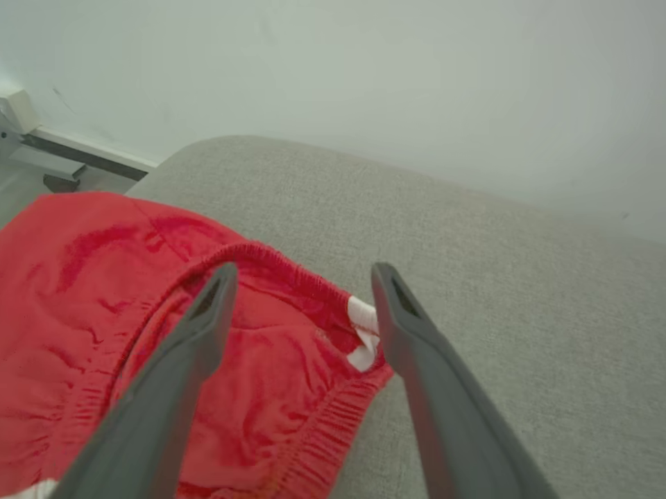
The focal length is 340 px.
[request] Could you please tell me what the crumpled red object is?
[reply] It is a piece of clothing with ribbed edges.
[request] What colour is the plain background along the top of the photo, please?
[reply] It is a pale, off-white colour.
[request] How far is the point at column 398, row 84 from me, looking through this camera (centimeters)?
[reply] 41.3
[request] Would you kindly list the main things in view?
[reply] Red garment, grey surface, pale wall, gripper fingers
